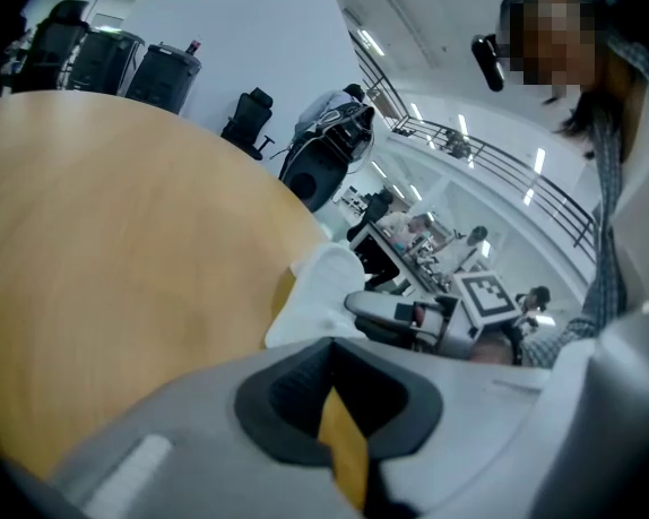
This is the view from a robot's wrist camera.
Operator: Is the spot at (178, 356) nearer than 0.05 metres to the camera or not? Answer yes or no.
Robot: No.
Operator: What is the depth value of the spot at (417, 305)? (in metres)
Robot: 0.171 metres.
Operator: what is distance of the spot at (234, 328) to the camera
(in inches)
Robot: 5.2 inches.
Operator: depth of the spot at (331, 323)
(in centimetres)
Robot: 18.1 centimetres.
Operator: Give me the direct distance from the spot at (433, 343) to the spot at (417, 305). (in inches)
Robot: 1.7 inches.
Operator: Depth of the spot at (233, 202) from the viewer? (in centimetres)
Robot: 25.6 centimetres.
